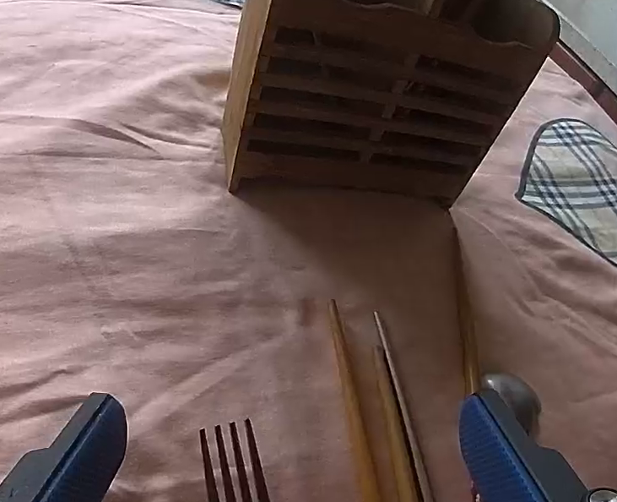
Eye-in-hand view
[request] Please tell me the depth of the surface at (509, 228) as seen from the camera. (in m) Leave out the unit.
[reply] 0.317
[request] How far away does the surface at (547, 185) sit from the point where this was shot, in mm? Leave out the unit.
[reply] 370
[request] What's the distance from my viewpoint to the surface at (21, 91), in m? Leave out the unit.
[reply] 0.268
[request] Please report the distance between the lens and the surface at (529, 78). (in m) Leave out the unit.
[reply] 0.244
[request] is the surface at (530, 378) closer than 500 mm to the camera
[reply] Yes
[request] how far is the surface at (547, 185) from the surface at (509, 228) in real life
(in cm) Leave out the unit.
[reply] 8.5
